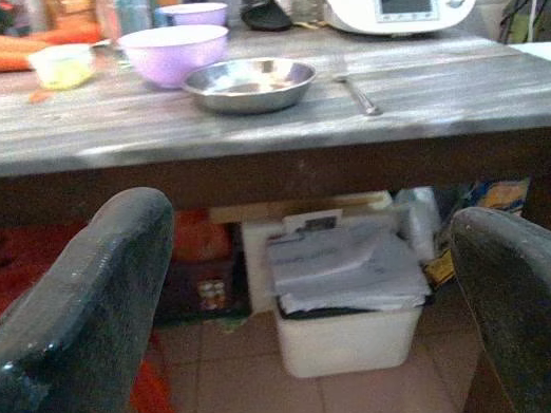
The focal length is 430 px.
camera distance: the small utensil at (358, 95) less than point (533, 254)? Yes or no?
Answer:
no
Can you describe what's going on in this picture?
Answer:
A gripper with two dark fingers faces a table with a grey top that holds purple bowls, a shallow metal dish, a metal utensil and a white device with a screen. Under the table, a white container topped with papers sits on a tiled floor among other stored items.
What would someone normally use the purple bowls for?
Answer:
They are normally used for holding, mixing or serving food.
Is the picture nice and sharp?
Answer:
No, it's somewhat blurry and grainy.
